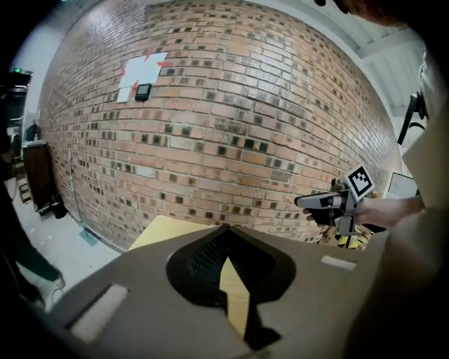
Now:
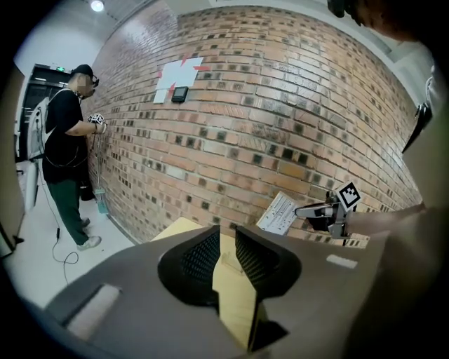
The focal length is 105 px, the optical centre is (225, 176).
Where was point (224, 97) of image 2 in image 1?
[186, 92]
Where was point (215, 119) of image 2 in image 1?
[179, 115]
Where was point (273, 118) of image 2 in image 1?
[234, 111]
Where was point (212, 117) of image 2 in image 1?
[176, 113]
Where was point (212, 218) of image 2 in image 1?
[188, 210]
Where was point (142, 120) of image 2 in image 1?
[107, 121]
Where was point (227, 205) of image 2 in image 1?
[200, 197]
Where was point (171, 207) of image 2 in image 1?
[147, 207]
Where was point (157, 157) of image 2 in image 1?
[125, 158]
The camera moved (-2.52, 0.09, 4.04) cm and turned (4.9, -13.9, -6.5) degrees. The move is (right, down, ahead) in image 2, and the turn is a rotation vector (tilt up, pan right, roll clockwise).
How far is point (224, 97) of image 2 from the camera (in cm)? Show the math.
In image 1: (186, 92)
Lens distortion: too large to triangulate
Depth by eye ≈ 42.3 cm
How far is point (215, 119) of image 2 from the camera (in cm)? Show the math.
In image 1: (179, 115)
Lens distortion: too large to triangulate
Depth by eye ≈ 45.2 cm
